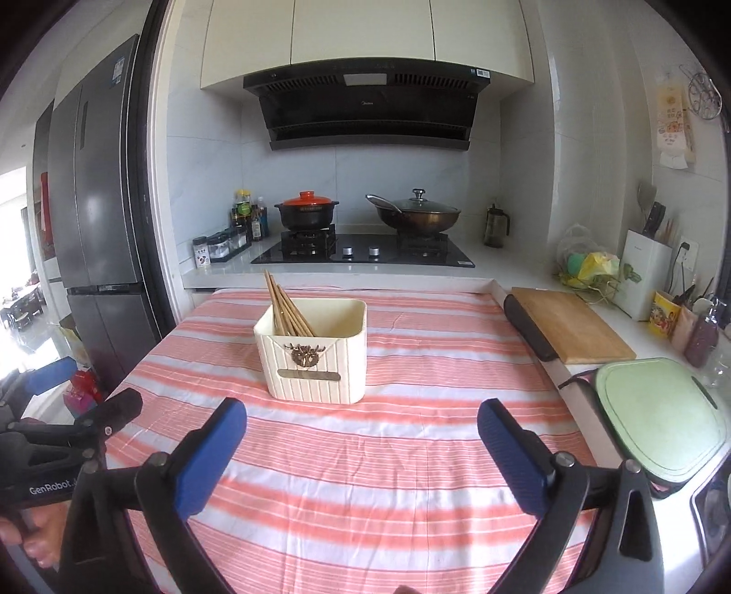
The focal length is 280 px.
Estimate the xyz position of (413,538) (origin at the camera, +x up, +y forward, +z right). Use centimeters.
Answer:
(-24.4, 23.3, 5.8)

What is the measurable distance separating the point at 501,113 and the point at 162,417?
161.0cm

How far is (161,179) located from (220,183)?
39.3 cm

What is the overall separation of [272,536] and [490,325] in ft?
2.04

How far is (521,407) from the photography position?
39.4cm

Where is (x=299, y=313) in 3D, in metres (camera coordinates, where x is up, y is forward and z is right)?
(0.004, 0.474, -0.104)

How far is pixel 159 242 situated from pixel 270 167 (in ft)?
2.29

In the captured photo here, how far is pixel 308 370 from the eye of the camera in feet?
1.31

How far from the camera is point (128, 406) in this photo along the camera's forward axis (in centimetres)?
11.4

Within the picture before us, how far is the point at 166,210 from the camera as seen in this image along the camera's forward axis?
70.7cm

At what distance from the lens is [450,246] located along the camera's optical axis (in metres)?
1.07

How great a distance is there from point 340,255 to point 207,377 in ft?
2.04

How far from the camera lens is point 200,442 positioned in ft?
0.26

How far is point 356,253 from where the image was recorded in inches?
38.08

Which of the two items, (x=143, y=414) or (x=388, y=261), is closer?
(x=143, y=414)

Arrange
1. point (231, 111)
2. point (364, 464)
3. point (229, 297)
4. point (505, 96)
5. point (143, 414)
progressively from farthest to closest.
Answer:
point (231, 111) → point (505, 96) → point (229, 297) → point (143, 414) → point (364, 464)

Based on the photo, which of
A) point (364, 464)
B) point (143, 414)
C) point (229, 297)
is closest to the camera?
point (364, 464)

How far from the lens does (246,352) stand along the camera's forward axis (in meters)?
0.54

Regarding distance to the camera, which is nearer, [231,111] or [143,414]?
[143,414]

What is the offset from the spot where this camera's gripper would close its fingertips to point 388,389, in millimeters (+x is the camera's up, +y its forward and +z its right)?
(-86, 322, 44)

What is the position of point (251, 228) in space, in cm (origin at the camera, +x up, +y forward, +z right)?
(40.8, 120.2, -51.1)

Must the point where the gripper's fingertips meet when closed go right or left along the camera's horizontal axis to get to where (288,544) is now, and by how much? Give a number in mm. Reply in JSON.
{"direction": "left", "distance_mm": 80}

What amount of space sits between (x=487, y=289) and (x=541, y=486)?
2.625 feet

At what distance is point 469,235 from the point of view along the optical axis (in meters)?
1.26

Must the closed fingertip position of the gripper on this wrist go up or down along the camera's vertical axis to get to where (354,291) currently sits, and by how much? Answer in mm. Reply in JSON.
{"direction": "up", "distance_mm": 107}

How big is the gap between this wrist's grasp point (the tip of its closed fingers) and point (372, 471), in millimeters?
250

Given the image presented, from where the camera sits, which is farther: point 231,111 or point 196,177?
point 231,111
